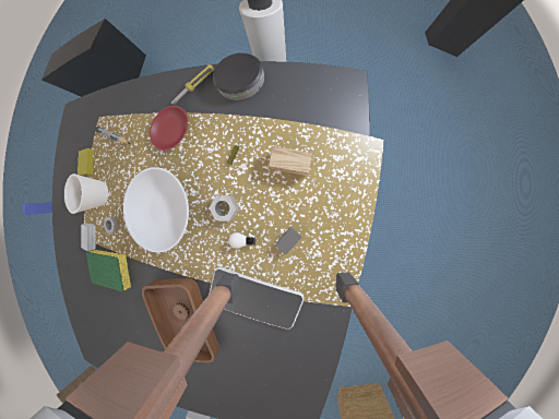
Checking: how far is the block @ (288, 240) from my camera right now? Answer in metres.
Around 0.327 metres.
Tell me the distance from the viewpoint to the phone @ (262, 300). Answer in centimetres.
Estimated at 34.5 centimetres.
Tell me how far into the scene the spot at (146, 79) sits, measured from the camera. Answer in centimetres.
Somewhere near 34.5 centimetres.
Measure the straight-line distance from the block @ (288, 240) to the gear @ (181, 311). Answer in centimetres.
The distance is about 24.9 centimetres.
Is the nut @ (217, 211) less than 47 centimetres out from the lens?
yes
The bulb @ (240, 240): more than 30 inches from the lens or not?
no
